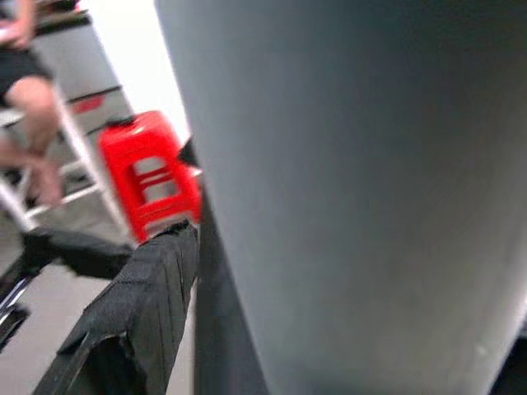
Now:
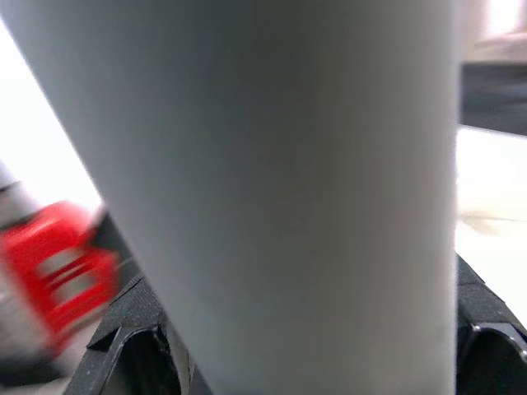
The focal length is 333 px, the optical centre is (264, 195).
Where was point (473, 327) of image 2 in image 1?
out of view
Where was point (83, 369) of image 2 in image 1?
on the gripper
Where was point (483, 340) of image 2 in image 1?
out of view
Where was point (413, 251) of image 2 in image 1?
out of view
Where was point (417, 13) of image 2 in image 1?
out of view
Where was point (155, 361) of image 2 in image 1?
on the gripper
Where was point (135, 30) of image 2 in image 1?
out of view
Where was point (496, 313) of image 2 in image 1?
out of view
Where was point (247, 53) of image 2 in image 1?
out of view
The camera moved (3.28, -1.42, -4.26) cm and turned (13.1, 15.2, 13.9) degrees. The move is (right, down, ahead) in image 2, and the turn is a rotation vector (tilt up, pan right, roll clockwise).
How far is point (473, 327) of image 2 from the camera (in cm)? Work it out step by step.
Same point in image 1: out of view, so can't triangulate
Depth ≈ 6.0 cm
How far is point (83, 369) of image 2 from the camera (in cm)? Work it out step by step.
Same point in image 1: it moves with the camera, so can't triangulate
Depth ≈ 5.8 cm
